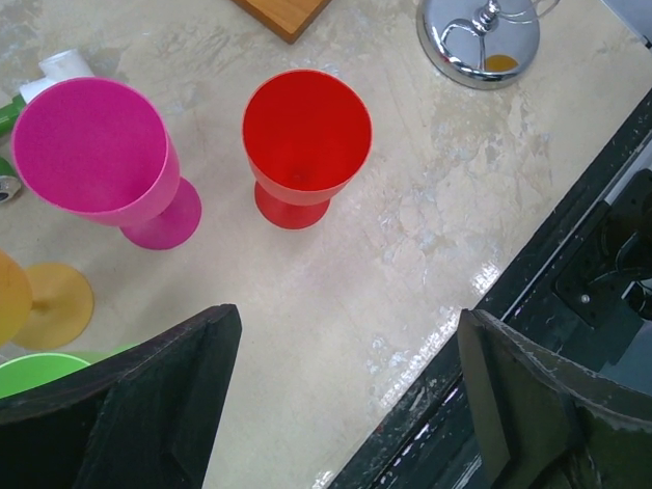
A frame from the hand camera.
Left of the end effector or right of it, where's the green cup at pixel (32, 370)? left
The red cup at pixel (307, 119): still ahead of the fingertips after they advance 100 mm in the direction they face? yes
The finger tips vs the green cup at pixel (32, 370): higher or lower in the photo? higher
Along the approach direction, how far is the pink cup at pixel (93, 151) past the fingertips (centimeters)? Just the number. 17.4
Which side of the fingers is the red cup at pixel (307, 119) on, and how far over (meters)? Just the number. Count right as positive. -0.039
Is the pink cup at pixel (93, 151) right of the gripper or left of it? left
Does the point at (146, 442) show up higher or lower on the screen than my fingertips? lower
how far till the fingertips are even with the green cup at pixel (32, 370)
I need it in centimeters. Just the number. 2.9
